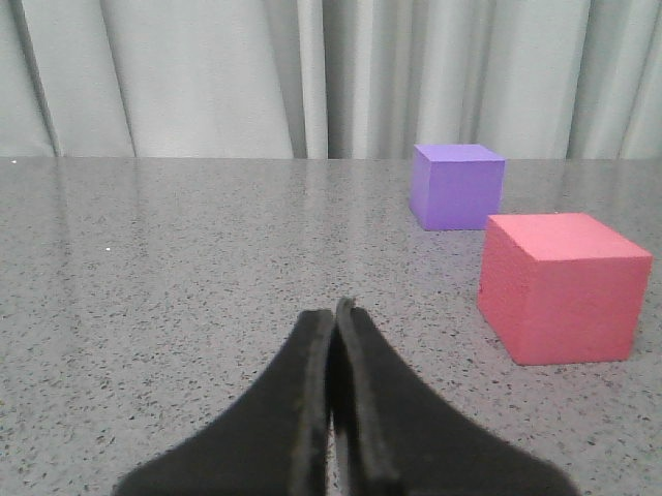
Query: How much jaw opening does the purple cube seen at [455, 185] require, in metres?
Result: Approximately 0.079 metres
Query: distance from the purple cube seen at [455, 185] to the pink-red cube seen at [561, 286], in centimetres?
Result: Approximately 18.0 centimetres
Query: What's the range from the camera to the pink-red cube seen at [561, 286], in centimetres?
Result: Approximately 24.0 centimetres
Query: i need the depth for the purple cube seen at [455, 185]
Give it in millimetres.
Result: Approximately 409 millimetres
